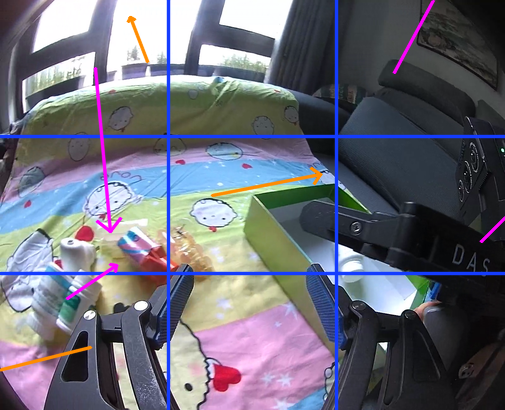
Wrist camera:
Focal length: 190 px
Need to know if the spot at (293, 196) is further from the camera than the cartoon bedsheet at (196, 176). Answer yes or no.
No.
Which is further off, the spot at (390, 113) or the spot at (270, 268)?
Comparing the spot at (270, 268) and the spot at (390, 113), the more distant object is the spot at (390, 113).
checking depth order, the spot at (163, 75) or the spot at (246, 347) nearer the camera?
Of the spot at (163, 75) and the spot at (246, 347), nearest the camera position is the spot at (246, 347).
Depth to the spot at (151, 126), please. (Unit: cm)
The spot at (151, 126) appears at a camera distance of 45.5 centimetres.
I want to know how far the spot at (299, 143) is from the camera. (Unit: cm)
The spot at (299, 143) is at a depth of 63.1 centimetres.
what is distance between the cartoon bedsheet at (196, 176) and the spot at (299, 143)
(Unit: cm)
The distance of the cartoon bedsheet at (196, 176) from the spot at (299, 143) is about 40.2 centimetres.
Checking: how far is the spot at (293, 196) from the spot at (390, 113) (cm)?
The distance from the spot at (293, 196) to the spot at (390, 113) is 69.6 centimetres.
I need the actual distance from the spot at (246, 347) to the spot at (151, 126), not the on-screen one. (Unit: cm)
The straight-line distance between the spot at (246, 347) and the spot at (151, 126) is 55.5 centimetres.
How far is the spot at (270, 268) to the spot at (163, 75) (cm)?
The Euclidean distance from the spot at (270, 268) to the spot at (163, 75) measures 130.7 centimetres.
